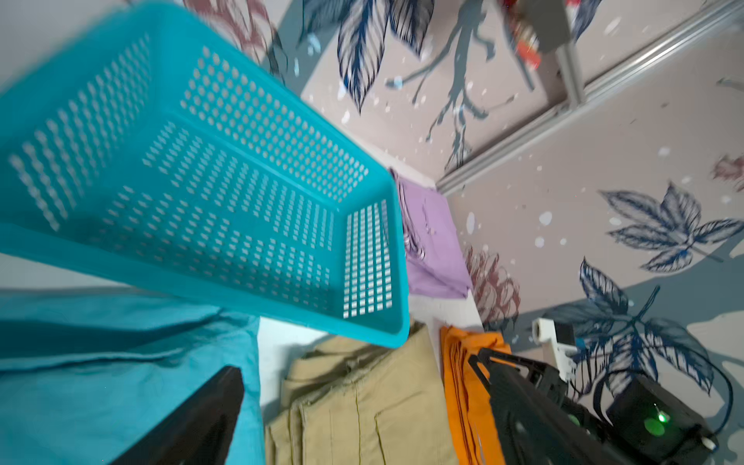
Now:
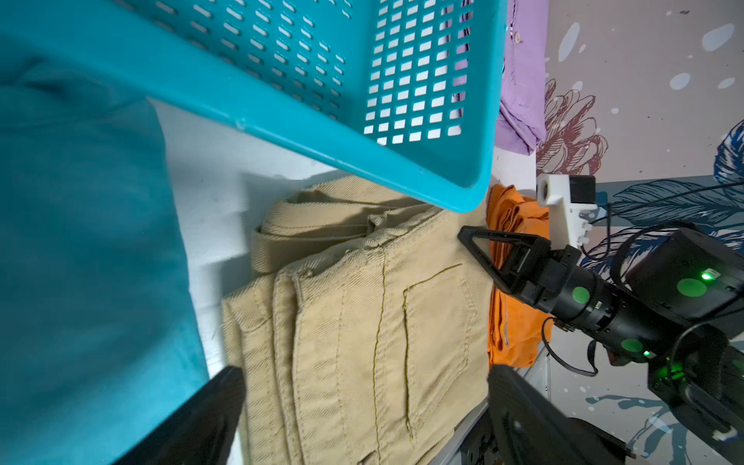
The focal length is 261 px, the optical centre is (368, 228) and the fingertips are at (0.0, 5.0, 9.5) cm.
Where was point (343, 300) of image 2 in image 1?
[330, 423]
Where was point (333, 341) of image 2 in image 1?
[328, 457]
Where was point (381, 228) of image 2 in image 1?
[354, 370]
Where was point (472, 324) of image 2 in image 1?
[441, 447]
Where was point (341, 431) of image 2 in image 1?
out of view
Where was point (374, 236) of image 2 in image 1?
[349, 376]
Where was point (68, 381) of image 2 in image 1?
out of view
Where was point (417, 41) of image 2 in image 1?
[366, 254]
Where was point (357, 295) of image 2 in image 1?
[339, 419]
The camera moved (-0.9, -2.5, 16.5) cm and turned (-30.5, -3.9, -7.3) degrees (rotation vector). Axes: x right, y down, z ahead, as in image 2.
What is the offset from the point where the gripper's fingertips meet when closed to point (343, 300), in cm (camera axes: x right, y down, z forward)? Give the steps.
Same point in image 1: (330, 423)
Lens distortion: small, but non-square pixels can throw off triangulation
Depth ≈ 18.7 cm
Right of the camera ≈ -1.8 cm
Down from the camera ≈ 4.9 cm
Offset = (right, down, depth) - fingertips = (-1.8, 4.9, 18.7) - (0.0, 5.0, 9.5) = (-1.8, -0.1, 9.2) cm
Is that point where the fingertips would close? no
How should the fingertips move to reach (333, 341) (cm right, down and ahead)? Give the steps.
Same point in image 1: (328, 457)
Lens distortion: small, but non-square pixels can throw off triangulation
Depth ≈ 18.6 cm
Right of the camera ≈ -2.5 cm
Down from the camera ≈ 7.6 cm
Offset = (right, down, depth) - fingertips = (-2.5, 7.6, 18.6) - (0.0, 5.0, 9.5) = (-2.5, 2.6, 9.1) cm
Is that point where the fingertips would close? no
